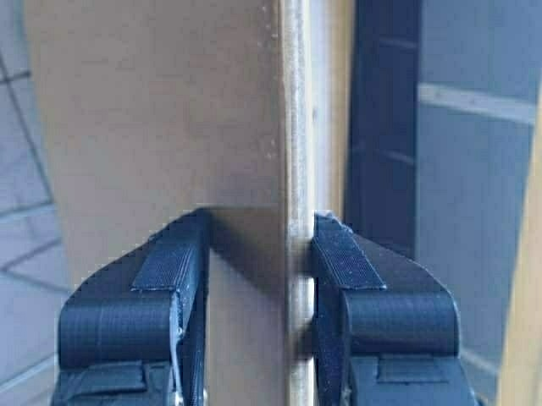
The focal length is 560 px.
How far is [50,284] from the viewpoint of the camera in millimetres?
910

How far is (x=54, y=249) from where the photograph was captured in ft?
2.93
